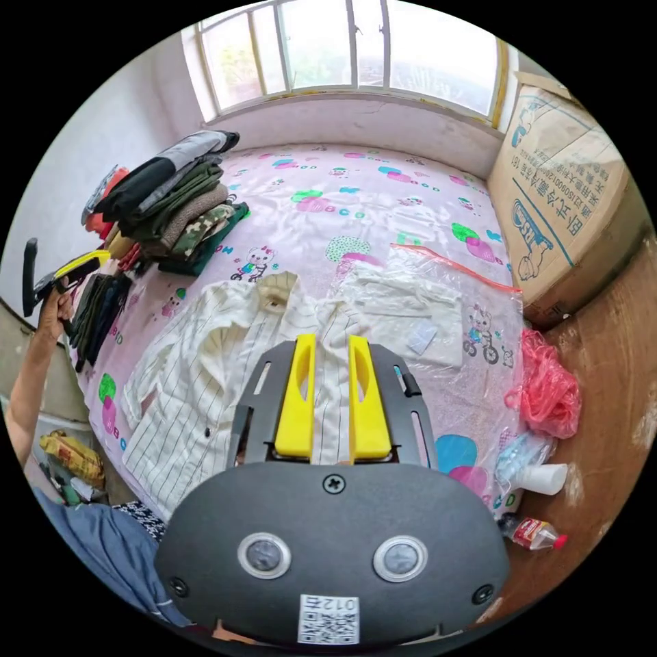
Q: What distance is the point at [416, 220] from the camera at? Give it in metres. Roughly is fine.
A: About 0.67 metres from the camera.
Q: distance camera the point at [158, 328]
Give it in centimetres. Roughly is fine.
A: It's roughly 53 centimetres from the lens.
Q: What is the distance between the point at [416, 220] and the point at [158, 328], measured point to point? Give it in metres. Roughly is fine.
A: Approximately 1.09 metres.
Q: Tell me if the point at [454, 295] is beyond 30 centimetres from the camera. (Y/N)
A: Y.
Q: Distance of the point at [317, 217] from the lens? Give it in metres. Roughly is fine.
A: I'd estimate 0.69 metres.
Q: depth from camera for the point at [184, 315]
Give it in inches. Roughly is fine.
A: The depth is 20 inches.
